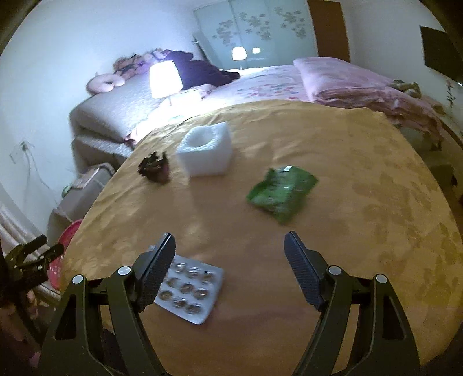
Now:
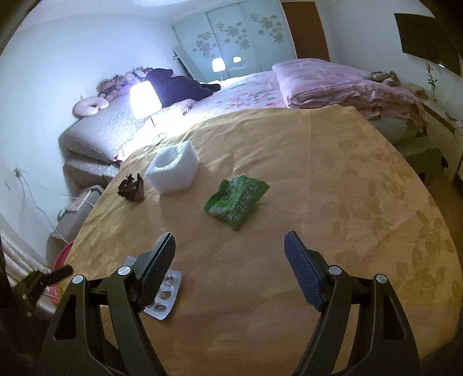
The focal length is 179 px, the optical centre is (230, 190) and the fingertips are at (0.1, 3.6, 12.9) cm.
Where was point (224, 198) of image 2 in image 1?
[269, 188]
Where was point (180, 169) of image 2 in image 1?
[217, 151]
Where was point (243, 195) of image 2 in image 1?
[295, 188]
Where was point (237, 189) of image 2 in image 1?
[287, 180]
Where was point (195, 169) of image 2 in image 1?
[230, 154]
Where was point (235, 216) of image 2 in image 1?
[287, 209]
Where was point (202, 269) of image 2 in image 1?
[246, 266]
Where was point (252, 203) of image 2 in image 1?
[302, 197]
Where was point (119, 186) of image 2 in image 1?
[141, 165]
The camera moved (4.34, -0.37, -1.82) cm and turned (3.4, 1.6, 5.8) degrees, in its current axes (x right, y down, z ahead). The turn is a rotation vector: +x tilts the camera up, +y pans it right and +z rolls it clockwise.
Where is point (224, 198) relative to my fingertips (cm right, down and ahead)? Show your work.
In image 1: (269, 188)
Lens distortion: small
With the camera's turn undone = (269, 188) rotated by (-3.4, -1.6, -5.8) degrees = (264, 195)
Shift in x = 264 − 224 = 40 px
Pixels from centre = 264 − 230 = 34 px
Depth = (focal length × move right − pixels from centre × move ahead) ÷ shift = (179 × 4.34 − 34 × (-1.82)) ÷ 40 = (776.86 − (-61.88)) ÷ 40 = 838.74 ÷ 40 = 21.0 cm
Right of the camera = (x − centre x) × depth ÷ focal length = (224 − 230) × 21.0 ÷ 179 = -0.7 cm
Down from the camera = (y − centre y) × depth ÷ focal length = (198 − 190) × 21.0 ÷ 179 = 0.9 cm
From the fingertips = (right, down, depth) − fingertips = (-0.7, 0.9, 21.0) − (0.1, 3.6, 12.9) = (-0.8, -2.7, 8.1) cm
If I closed now, would that point be between the fingertips? no
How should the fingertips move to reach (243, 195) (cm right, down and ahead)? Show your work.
In image 1: (295, 188)
Lens distortion: small
With the camera's turn undone = (295, 188) rotated by (-3.4, -1.6, -5.8) degrees = (289, 192)
Shift in x = 289 − 243 = 46 px
Pixels from centre = 289 − 230 = 59 px
Depth = (focal length × move right − pixels from centre × move ahead) ÷ shift = (179 × 4.34 − 59 × (-1.82)) ÷ 46 = (776.86 − (-107.38)) ÷ 46 = 884.24 ÷ 46 = 19.2 cm
Right of the camera = (x − centre x) × depth ÷ focal length = (243 − 230) × 19.2 ÷ 179 = 1.4 cm
Down from the camera = (y − centre y) × depth ÷ focal length = (195 − 190) × 19.2 ÷ 179 = 0.5 cm
From the fingertips = (right, down, depth) − fingertips = (1.4, 0.5, 19.2) − (0.1, 3.6, 12.9) = (1.3, -3.1, 6.3) cm
If I closed now, would that point be between the fingertips? no
